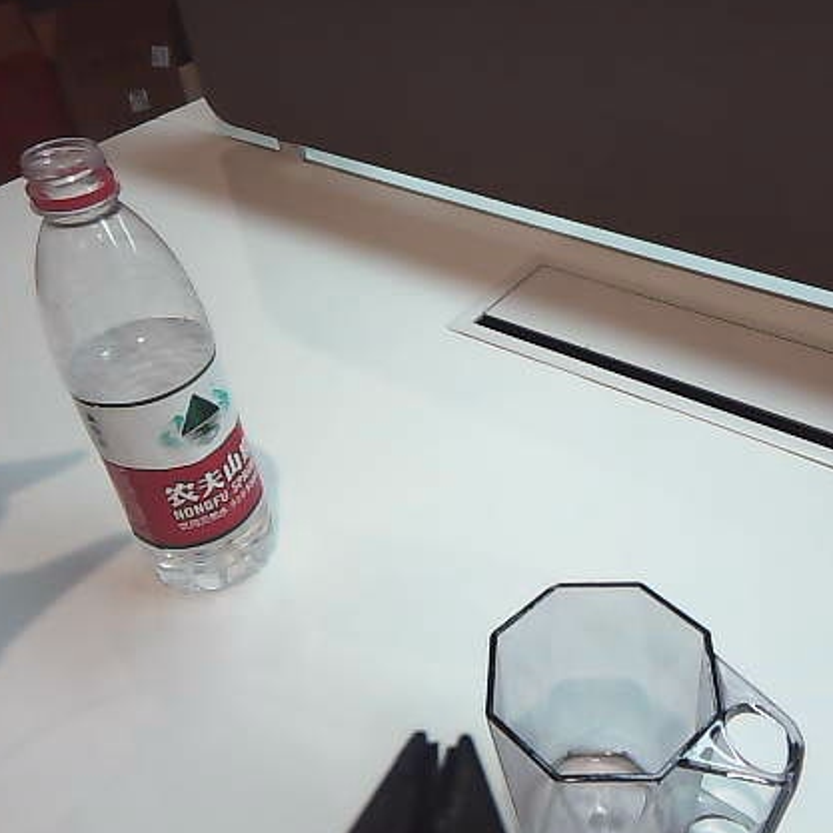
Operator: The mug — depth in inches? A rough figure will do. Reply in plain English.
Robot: It's 11 in away.
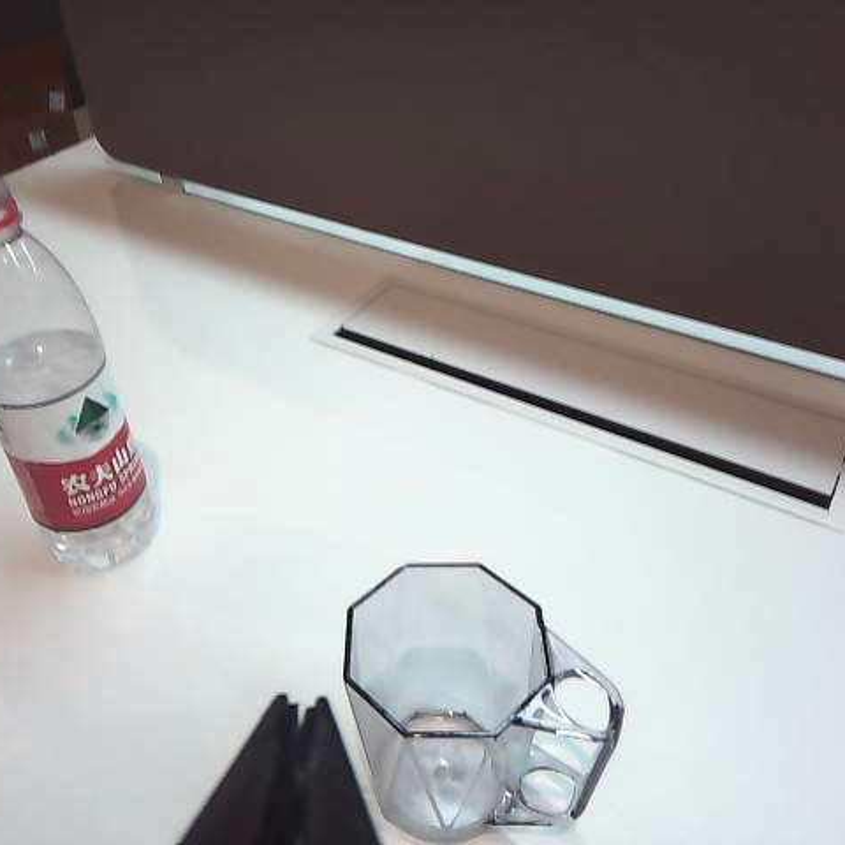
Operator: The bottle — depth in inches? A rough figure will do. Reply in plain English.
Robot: It's 15 in away.
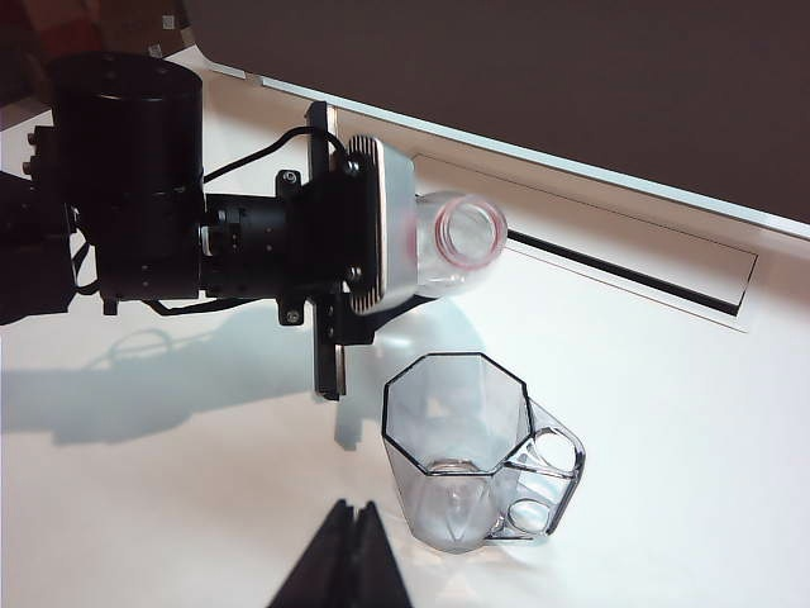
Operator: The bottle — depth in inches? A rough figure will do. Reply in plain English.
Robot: It's 10 in away.
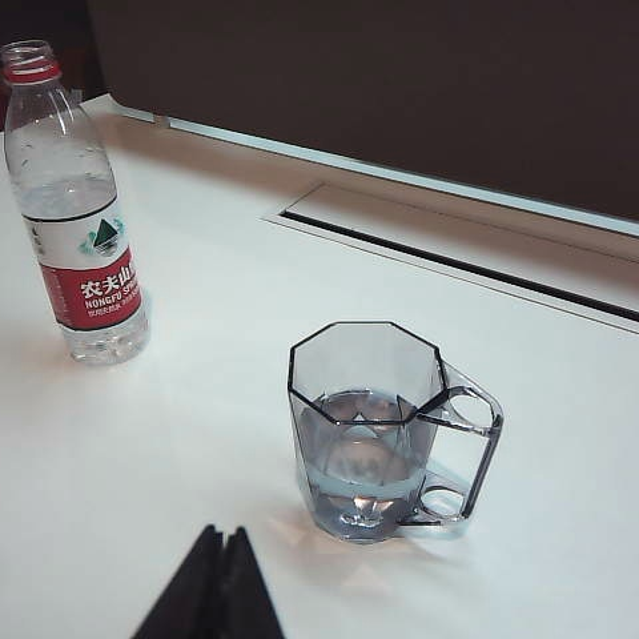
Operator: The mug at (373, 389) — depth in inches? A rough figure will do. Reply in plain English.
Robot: It's 14 in away.
